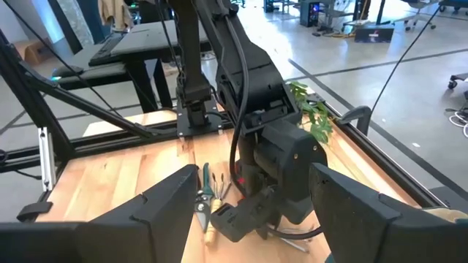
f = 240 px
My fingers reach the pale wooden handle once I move 0.047m left, 0.247m down and 0.218m forward.
